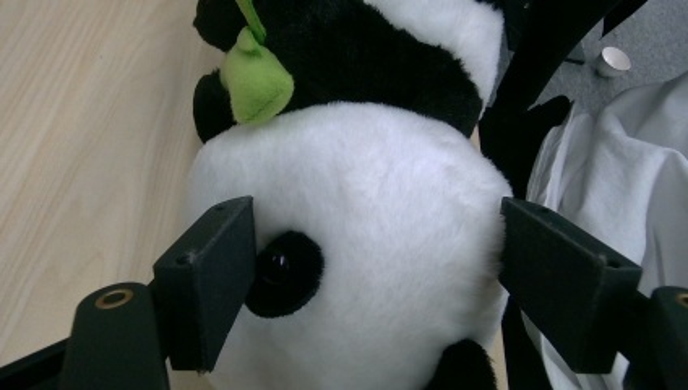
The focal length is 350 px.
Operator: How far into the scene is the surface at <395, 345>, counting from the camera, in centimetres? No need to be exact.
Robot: 8
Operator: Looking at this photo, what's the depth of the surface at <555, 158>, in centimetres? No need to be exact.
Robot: 33
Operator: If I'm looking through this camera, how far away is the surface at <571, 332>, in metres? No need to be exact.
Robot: 0.07
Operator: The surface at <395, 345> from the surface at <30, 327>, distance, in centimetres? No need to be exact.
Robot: 20
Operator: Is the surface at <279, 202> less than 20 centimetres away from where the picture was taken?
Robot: yes
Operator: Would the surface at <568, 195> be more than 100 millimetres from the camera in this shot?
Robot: yes
